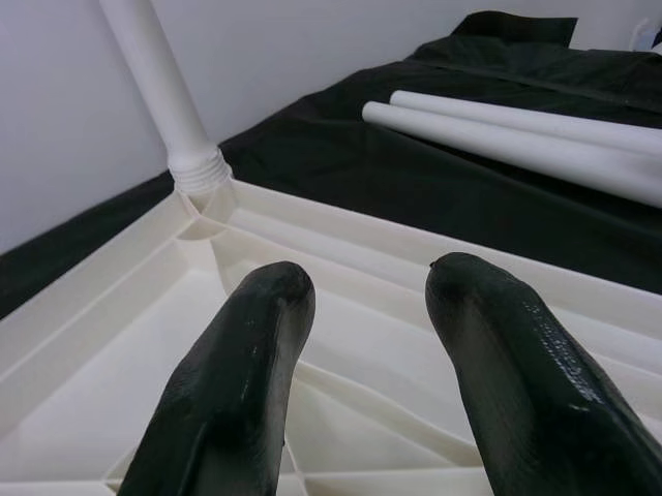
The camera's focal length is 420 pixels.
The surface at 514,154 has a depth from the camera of 40.8 cm.
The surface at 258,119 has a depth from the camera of 51.2 cm.
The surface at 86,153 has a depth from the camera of 38.7 cm.
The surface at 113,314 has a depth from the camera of 30.1 cm.
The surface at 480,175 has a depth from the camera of 41.0 cm.
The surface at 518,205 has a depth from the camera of 37.2 cm.
